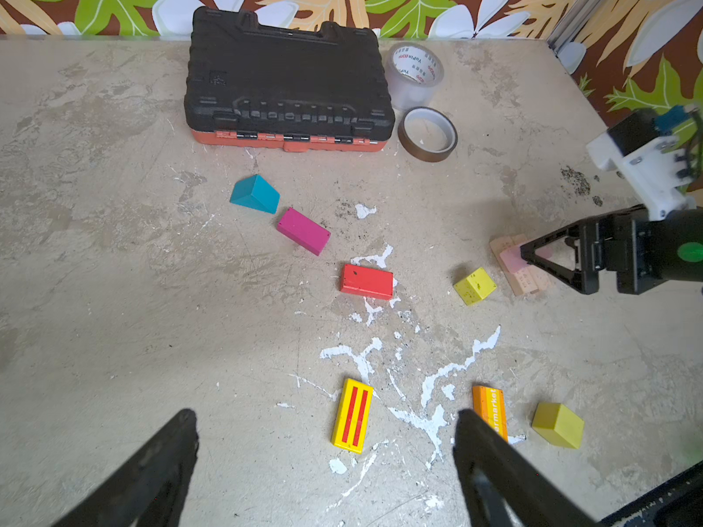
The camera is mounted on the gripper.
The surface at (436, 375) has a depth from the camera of 343 mm.
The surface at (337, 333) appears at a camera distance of 331 mm.
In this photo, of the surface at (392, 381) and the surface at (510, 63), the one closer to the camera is the surface at (392, 381).
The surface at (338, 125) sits 378 mm from the camera.
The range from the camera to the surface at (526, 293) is 404 mm.
